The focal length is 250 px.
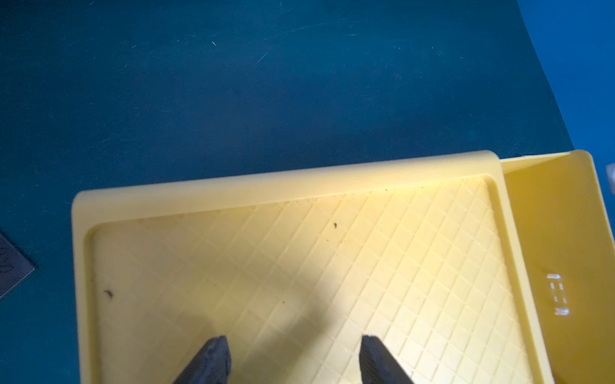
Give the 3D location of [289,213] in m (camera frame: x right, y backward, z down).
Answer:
(-0.008, -0.111, 0.009)

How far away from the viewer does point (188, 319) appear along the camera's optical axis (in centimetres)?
9.4

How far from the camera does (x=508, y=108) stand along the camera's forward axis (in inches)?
18.56

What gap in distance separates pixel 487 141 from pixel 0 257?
0.669 m

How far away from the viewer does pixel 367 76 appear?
39.6cm

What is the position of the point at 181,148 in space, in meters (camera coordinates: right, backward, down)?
(-0.158, -0.306, -0.050)

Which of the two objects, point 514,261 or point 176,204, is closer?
point 176,204

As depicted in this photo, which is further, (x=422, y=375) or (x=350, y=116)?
(x=350, y=116)

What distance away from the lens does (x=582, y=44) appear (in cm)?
46.2

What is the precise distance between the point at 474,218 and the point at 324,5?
38.4 centimetres

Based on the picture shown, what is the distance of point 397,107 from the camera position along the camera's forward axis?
0.403 meters

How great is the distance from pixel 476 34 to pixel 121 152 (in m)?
0.602

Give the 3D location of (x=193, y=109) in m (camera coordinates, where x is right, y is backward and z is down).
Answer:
(-0.148, -0.316, -0.099)

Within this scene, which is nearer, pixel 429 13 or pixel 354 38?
pixel 354 38

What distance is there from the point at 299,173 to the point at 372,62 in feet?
1.172

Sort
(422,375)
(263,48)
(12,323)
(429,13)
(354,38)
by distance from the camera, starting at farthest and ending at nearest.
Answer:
(429,13)
(354,38)
(263,48)
(12,323)
(422,375)

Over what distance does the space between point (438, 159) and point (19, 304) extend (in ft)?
1.303

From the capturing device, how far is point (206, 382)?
0.069m

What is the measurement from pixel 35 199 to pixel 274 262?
12.60 inches

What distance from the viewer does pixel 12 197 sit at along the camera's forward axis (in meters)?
0.252

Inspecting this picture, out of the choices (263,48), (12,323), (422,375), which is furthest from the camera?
(263,48)

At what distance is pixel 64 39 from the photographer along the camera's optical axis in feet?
0.939

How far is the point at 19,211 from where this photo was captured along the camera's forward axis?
0.253 metres
